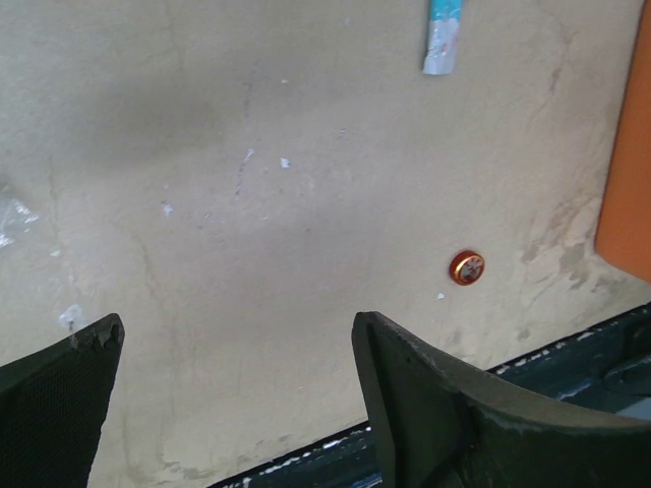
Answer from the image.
<question>Robot self-check: advance 0.077 m in gripper direction; still short of the small turquoise tube? True or false?</question>
<answer>True</answer>
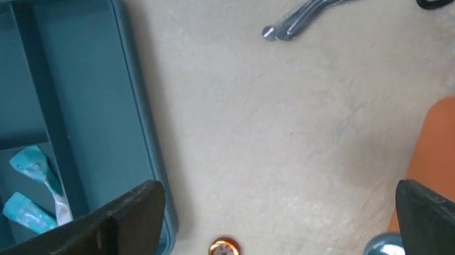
<question>Robot self-check: advance 0.32 m in gripper direction; still short of the teal tray near [28, 54]? True or false?</question>
<answer>False</answer>
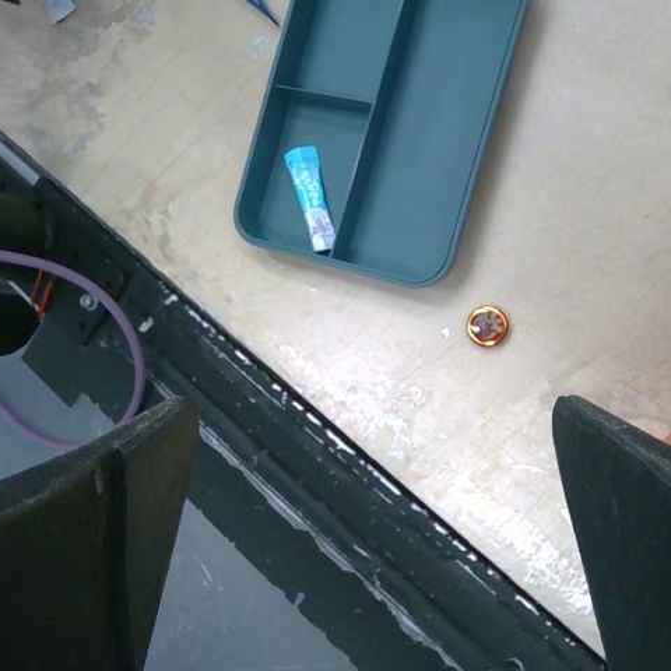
<question>Robot self-check: advance 0.7 m in gripper direction; still short of the small turquoise tube? True or false?</question>
<answer>False</answer>
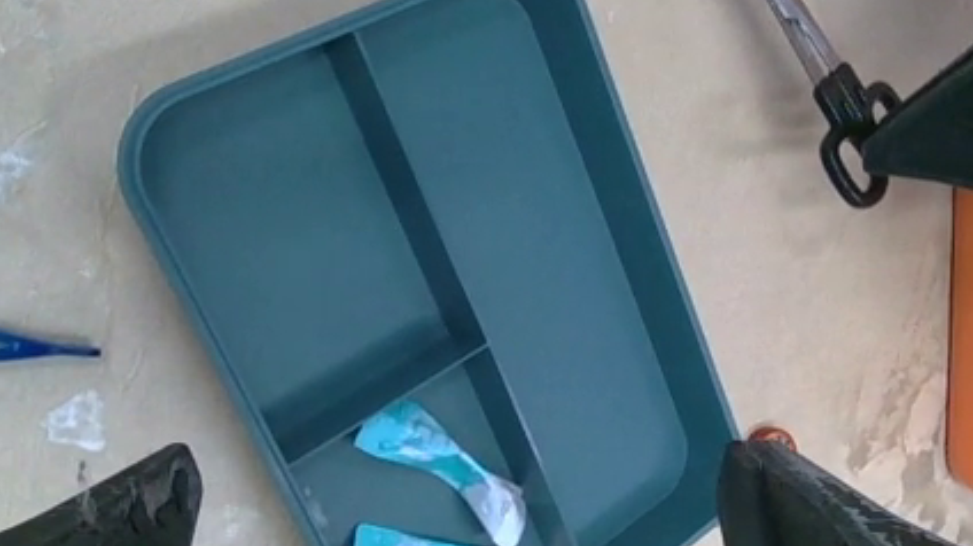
<question>Robot self-check: advance 0.3 m in gripper direction; still short of the dark teal tray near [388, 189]? True or false?</question>
<answer>False</answer>
